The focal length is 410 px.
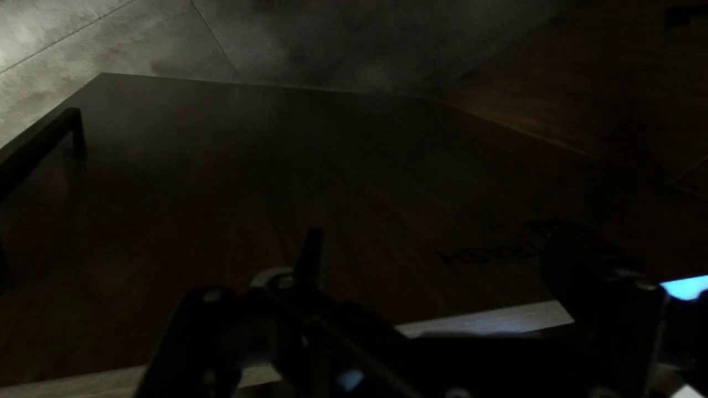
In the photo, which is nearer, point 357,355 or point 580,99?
point 357,355

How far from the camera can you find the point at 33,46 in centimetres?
70.6

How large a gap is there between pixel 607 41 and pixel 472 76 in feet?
0.877

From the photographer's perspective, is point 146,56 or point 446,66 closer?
point 146,56

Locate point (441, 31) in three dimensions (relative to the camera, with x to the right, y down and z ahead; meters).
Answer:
(0.202, -0.405, 0.974)

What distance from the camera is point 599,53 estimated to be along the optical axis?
2.517ft

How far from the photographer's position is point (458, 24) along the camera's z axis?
38.65 inches

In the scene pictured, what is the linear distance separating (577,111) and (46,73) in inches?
36.09

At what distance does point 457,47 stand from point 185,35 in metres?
0.623

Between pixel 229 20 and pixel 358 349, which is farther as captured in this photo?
pixel 229 20

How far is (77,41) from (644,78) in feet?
3.154

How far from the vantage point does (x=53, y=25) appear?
70.4cm

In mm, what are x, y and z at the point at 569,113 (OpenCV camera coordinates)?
(344, -141, 660)

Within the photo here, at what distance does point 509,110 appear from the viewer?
0.748 metres

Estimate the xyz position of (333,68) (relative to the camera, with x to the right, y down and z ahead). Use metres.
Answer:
(-0.054, -0.297, 0.914)

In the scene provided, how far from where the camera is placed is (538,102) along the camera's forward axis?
72.8 centimetres

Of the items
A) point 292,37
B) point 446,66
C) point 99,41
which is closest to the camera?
point 99,41

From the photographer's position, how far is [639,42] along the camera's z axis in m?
0.737

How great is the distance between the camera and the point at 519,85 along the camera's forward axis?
2.650 feet

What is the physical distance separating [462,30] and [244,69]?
0.533 metres

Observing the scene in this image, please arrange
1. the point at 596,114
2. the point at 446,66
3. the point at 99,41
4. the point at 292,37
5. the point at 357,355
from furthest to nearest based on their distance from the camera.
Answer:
the point at 446,66 → the point at 292,37 → the point at 99,41 → the point at 596,114 → the point at 357,355

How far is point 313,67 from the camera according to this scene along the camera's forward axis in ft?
2.941

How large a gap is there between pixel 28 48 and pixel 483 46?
0.958 meters
